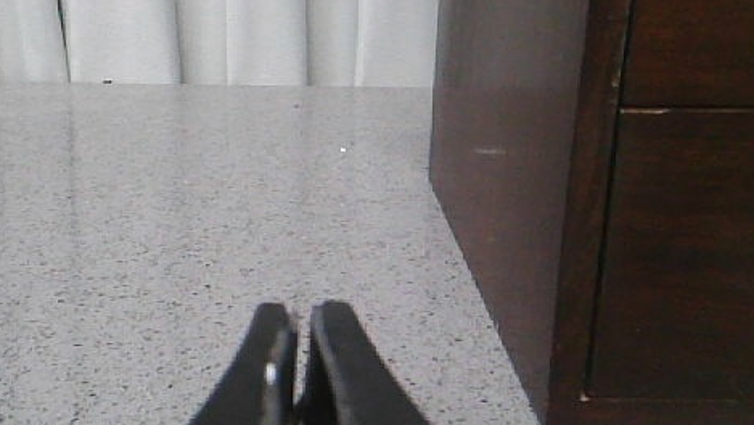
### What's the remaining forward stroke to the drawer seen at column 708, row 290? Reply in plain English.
Only counting the approach direction, the drawer seen at column 708, row 290 is forward of the fingertip plane by 0.123 meters.

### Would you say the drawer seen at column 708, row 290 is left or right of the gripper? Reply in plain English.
The drawer seen at column 708, row 290 lies to the gripper's right.

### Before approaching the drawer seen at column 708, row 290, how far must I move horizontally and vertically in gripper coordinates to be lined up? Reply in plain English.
The alignment correction needed for the drawer seen at column 708, row 290 in the end effector's frame is 0.132 meters right and 0.065 meters down.

